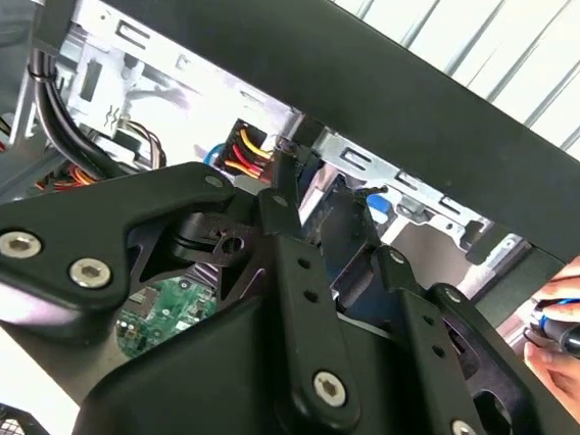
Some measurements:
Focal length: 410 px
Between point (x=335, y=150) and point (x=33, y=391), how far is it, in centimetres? 12.1
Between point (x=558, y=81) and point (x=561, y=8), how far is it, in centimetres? 5.0
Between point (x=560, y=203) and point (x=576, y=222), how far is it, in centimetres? 1.2
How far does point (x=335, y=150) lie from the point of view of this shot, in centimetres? 15.5
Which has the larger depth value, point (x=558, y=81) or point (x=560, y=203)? point (x=558, y=81)
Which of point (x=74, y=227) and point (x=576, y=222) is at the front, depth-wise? point (x=74, y=227)
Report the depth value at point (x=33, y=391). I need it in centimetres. 6.5
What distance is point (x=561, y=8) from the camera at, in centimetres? 27.9
